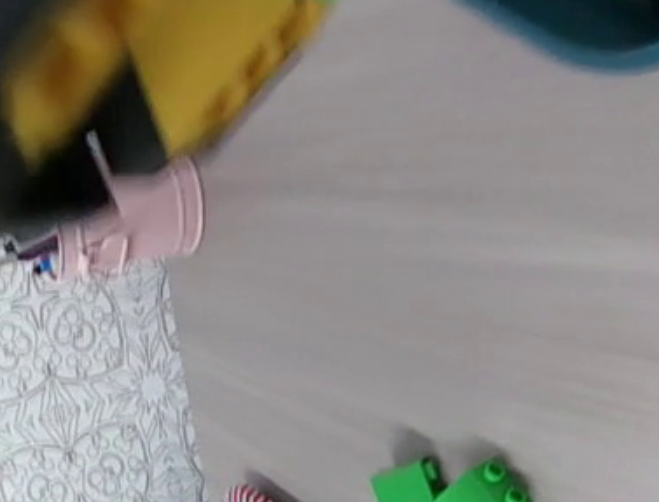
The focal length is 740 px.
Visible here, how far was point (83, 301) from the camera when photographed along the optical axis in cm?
68.2

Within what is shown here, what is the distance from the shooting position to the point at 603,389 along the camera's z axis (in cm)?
26.6

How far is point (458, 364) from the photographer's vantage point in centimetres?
33.6

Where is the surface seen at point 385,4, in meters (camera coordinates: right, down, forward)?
(0.025, -0.117, 0.334)

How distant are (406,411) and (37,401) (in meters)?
0.434

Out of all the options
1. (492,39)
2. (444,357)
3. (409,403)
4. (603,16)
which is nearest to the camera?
(603,16)

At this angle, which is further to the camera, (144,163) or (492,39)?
(492,39)

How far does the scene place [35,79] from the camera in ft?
0.294

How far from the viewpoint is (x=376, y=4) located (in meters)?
0.339

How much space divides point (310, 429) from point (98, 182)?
13.60 inches

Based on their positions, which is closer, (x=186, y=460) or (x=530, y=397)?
(x=530, y=397)

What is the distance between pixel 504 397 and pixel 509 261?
6.2cm

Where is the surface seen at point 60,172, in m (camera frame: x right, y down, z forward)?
(-0.053, -0.016, 0.138)

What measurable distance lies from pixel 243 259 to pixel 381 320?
0.151m

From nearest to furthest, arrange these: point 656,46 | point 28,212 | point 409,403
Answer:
point 28,212
point 656,46
point 409,403

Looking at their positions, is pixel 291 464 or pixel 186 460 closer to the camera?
pixel 291 464

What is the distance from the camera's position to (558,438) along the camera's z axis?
290 mm

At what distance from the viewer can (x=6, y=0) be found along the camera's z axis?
0.258 feet

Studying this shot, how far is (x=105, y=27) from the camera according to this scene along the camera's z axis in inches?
3.70

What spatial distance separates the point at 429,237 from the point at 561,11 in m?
0.155

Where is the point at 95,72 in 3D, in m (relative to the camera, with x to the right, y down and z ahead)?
(-0.034, -0.026, 0.101)

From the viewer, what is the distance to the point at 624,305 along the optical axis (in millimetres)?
252

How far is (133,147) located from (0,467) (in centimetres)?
61.6
